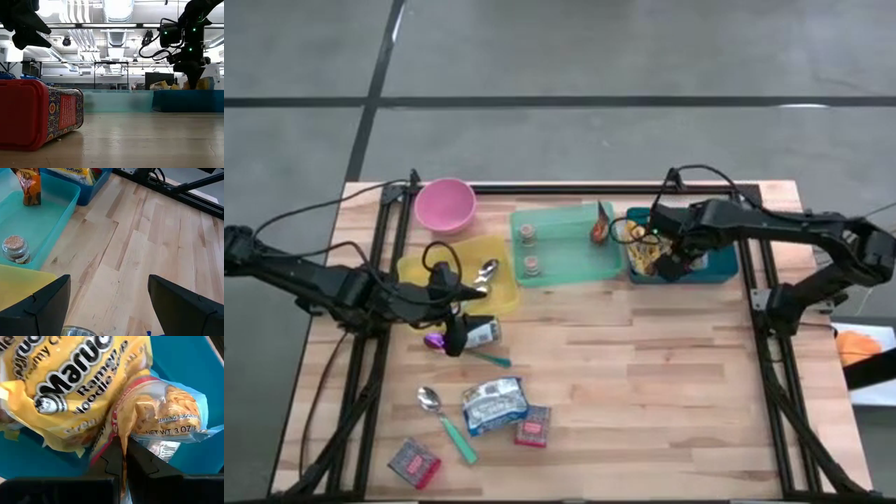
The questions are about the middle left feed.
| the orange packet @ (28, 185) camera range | 0.341 m |
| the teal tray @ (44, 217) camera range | 0.370 m |
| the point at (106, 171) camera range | 0.477 m |
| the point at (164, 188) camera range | 0.631 m |
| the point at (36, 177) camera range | 0.333 m |
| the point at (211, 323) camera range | 0.059 m |
